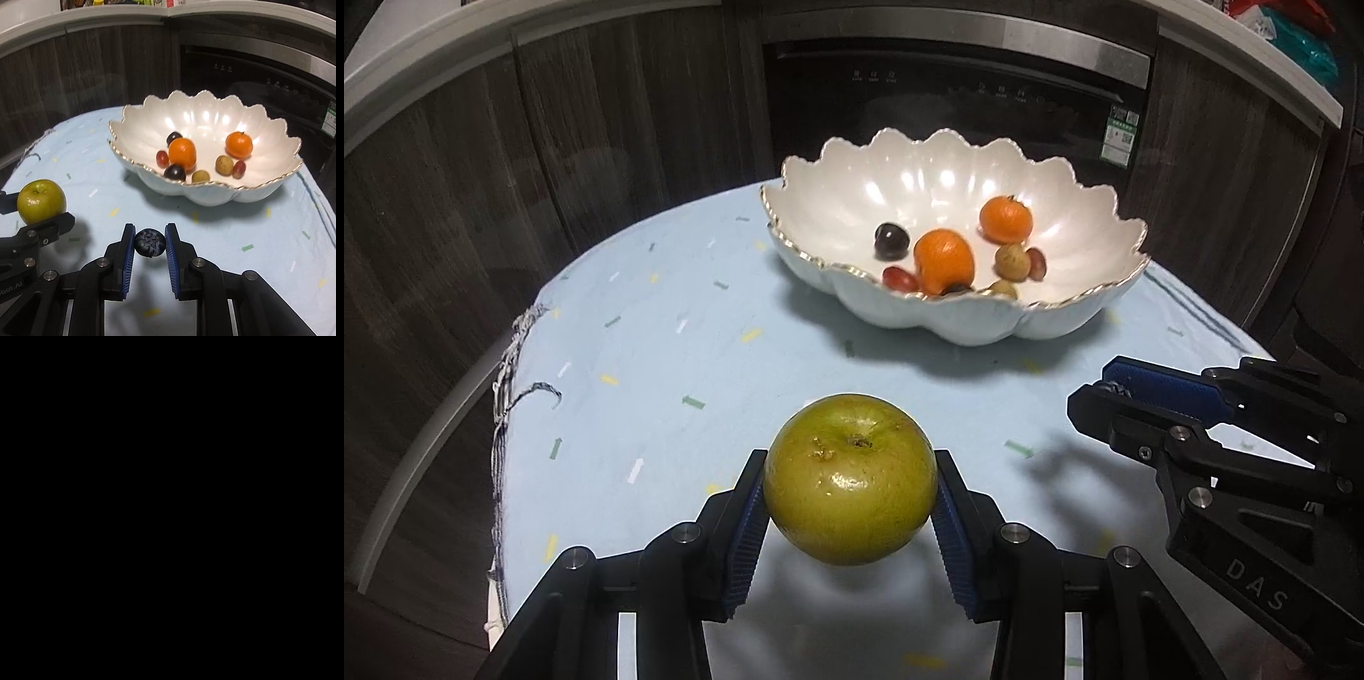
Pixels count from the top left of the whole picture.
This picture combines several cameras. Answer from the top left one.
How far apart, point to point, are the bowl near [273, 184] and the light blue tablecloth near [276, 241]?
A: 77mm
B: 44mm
A
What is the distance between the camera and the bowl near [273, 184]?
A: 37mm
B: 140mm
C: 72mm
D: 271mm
B
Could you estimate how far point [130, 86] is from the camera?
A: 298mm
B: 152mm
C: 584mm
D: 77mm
C
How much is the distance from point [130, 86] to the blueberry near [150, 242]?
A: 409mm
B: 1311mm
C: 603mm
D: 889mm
C
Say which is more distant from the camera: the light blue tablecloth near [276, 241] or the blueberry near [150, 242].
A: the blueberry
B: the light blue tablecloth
B
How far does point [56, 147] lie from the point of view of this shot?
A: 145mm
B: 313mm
B
